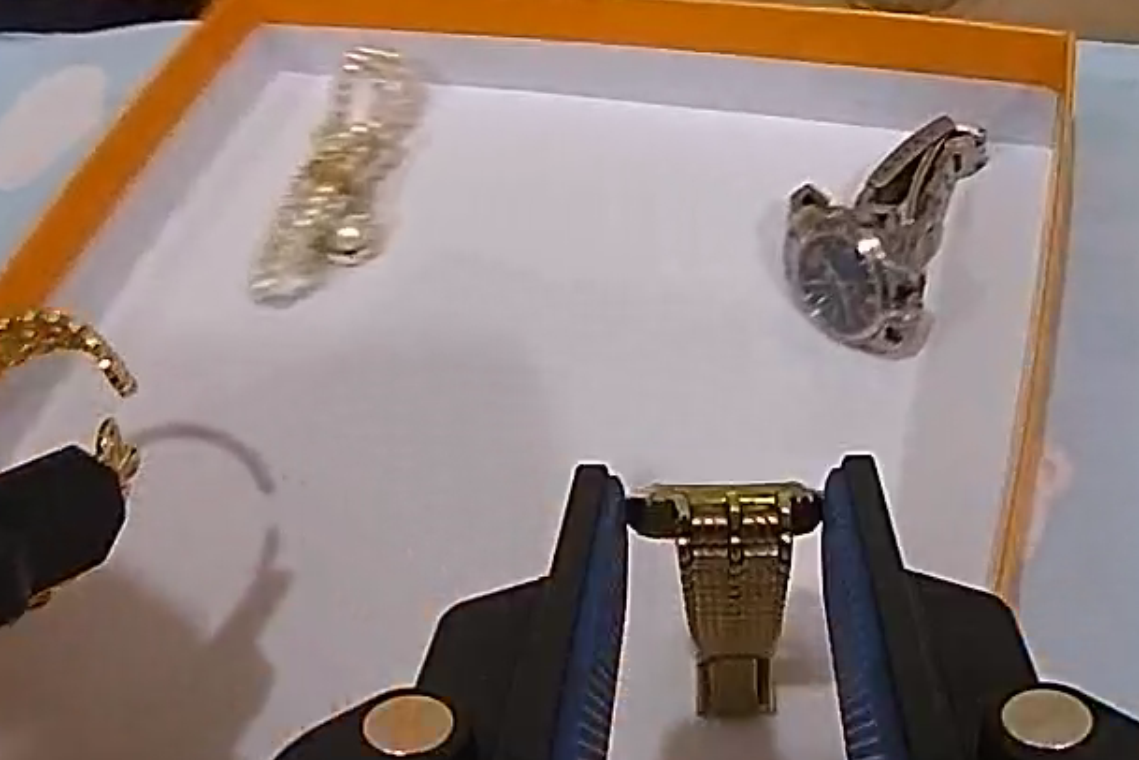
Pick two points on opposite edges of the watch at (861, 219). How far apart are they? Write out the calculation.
Actual span ≈ 2.9 cm
Opposite edges: (793, 196), (938, 246)
Span in pixels = √((938 - 793)² + (246 - 196)²) = 153 px
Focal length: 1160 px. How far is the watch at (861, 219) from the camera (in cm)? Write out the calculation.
Distance = focal length × actual span / span in pixels = 1160 × 2.9 / 153 = 22.0 cm
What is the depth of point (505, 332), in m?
0.227
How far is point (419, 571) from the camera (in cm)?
19.3
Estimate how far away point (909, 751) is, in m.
0.075
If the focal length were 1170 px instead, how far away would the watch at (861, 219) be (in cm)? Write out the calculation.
Distance = focal length × actual span / span in pixels = 1170 × 2.9 / 153 = 22.2 cm
